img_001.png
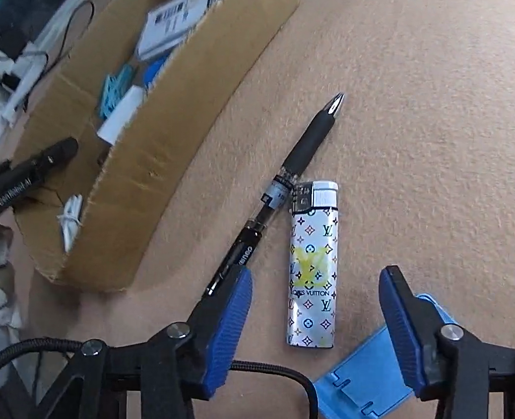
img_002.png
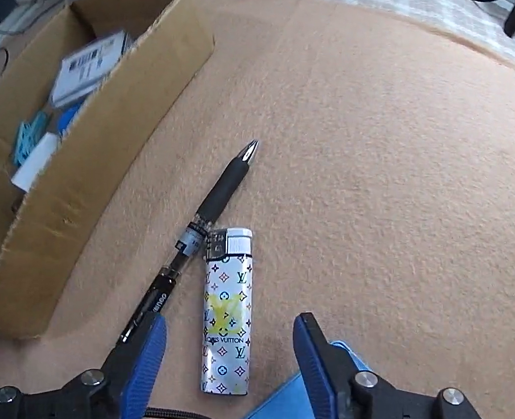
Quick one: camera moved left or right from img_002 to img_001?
left
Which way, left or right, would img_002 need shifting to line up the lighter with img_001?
right
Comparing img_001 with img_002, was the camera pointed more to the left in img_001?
yes
